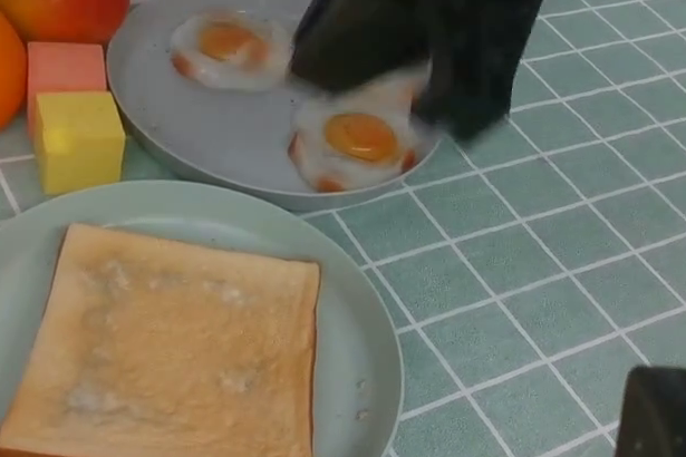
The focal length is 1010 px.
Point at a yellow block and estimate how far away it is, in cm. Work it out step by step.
Location: (77, 133)
Edge pixels: (70, 92), (87, 186)
Size in the image = sqrt((87 - 70)^2 + (186 - 92)^2) = 96 px
Actual size: about 4.5 cm
Distance = focal length * actual size / size in the image = 1010 * 4.5 / 96 = 47.3 cm
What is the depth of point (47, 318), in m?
0.385
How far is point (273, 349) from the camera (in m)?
0.400
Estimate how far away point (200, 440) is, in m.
0.358
